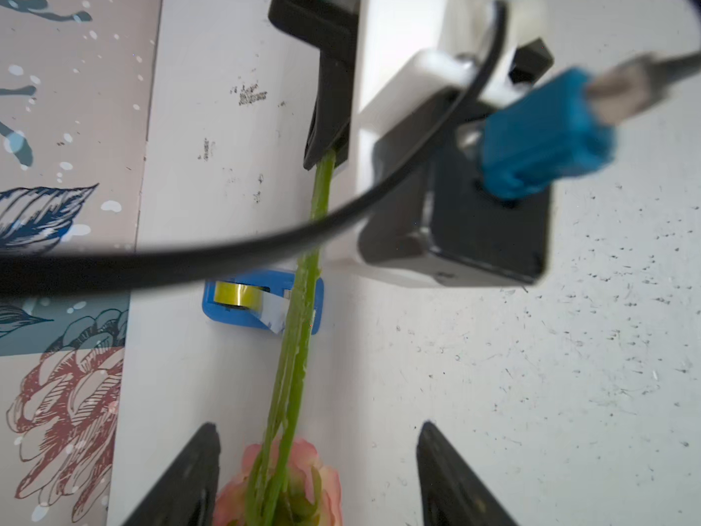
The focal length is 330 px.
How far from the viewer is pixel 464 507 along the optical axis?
2.80 inches

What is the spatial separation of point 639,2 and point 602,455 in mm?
275

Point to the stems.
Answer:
(303, 307)

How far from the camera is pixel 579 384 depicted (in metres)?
0.236

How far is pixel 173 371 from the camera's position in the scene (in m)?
0.411

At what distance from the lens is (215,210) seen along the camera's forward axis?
0.407 meters

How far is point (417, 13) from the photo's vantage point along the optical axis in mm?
90

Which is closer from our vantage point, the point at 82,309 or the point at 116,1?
the point at 82,309

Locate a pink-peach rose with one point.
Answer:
(303,467)

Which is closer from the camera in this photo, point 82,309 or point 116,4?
point 82,309

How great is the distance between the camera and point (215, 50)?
1.439 ft

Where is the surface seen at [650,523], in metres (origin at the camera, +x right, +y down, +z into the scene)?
(0.168, 0.137, 0.217)

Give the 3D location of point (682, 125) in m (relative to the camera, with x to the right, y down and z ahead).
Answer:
(0.201, -0.079, 0.225)

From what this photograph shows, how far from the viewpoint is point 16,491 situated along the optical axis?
38.8 centimetres

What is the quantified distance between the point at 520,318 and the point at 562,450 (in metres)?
0.079

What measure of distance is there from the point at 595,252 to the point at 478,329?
0.088 metres

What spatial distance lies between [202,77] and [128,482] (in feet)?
1.732

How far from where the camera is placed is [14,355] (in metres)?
0.385
